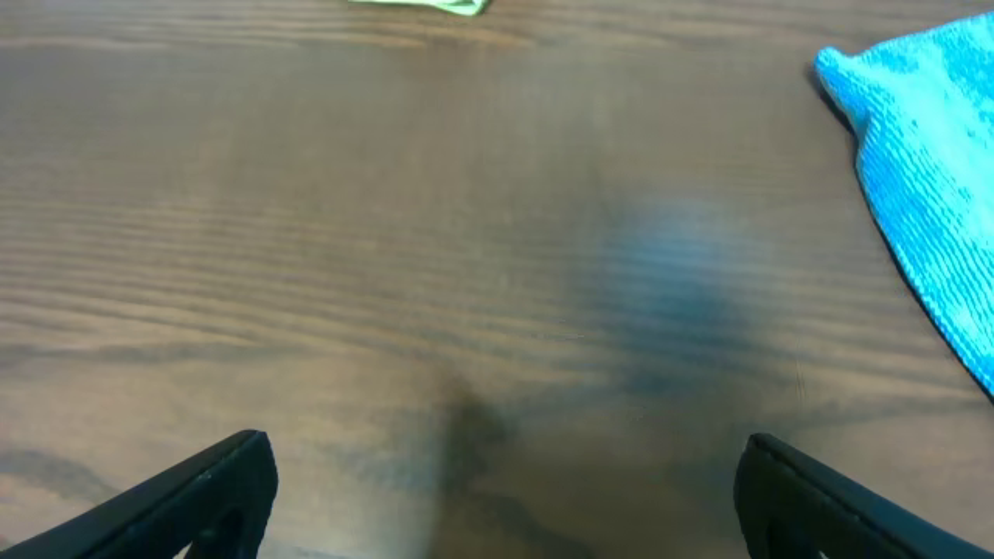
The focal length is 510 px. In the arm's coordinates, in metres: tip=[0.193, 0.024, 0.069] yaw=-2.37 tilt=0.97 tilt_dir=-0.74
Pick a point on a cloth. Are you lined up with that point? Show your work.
Cloth: at (909, 90)
Spot straight below the gripper: (517, 502)
Gap right in the picture: about 0.172 m
Gap up in the picture: about 0.161 m
Picture right, in the arm's axes = (cos(yaw), sin(yaw)) = (cos(-2.37), sin(-2.37)) = (-0.717, -0.697)
Picture up, in the arm's axes = (-sin(yaw), cos(yaw)) = (0.697, -0.717)
Move = gap right * picture right + gap up * picture up = 0.172 * (-0.717, -0.697) + 0.161 * (0.697, -0.717) = (-0.011, -0.235) m
Target = tip + move = (0.193, 0.024) + (-0.011, -0.235) = (0.182, -0.211) m
Length of the move = sqrt((-0.011)^2 + (-0.235)^2) = 0.235 m
Lined up (within 0.02 m)? 0.235 >= 0.02, so no
